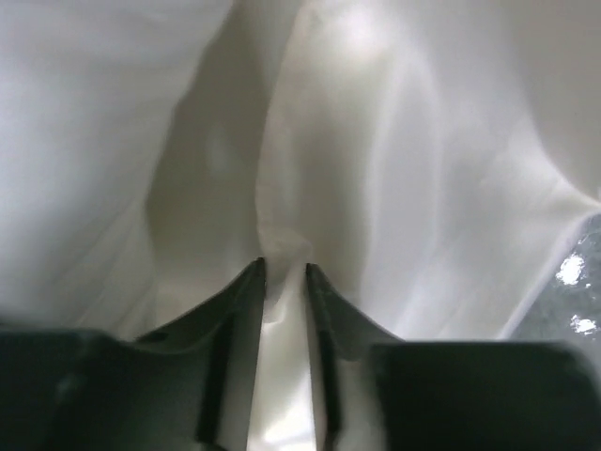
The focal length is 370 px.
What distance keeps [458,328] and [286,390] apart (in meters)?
0.08

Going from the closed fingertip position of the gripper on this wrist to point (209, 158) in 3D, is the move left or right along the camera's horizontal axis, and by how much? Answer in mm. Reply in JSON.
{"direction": "left", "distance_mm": 29}

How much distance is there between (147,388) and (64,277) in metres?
0.14

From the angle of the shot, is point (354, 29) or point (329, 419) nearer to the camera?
point (329, 419)

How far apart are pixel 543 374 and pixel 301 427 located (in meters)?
0.16

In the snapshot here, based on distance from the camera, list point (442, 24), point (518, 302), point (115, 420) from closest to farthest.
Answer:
point (115, 420)
point (442, 24)
point (518, 302)

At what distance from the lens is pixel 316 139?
0.449 ft

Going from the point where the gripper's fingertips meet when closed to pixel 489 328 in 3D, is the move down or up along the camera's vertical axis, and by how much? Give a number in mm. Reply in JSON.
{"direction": "down", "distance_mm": 25}

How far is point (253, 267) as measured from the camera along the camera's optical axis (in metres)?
0.14

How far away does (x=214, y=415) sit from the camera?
0.07m

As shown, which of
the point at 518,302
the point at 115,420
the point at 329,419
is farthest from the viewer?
the point at 518,302

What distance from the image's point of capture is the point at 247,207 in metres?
0.15

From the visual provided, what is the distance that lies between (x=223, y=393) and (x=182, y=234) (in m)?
0.09

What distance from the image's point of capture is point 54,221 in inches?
5.98

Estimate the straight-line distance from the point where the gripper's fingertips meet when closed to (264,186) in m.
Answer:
0.04

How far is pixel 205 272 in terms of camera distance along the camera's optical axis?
6.28 inches

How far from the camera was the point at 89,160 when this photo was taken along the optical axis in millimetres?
148

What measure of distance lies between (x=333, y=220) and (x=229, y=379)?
7.6cm

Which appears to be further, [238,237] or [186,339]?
[238,237]

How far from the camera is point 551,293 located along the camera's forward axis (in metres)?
0.15

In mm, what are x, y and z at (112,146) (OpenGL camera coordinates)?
(-75, 33, -146)

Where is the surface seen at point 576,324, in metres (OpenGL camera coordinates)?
(0.111, -0.039, -0.146)

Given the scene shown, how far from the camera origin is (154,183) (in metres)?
0.15

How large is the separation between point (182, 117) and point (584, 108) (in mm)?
146

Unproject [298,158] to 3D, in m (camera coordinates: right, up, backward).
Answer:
(0.000, 0.026, -0.140)

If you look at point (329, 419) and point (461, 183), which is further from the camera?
point (461, 183)

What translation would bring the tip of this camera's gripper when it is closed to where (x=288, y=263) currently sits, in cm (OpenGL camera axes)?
(0.2, 0.3, -0.4)
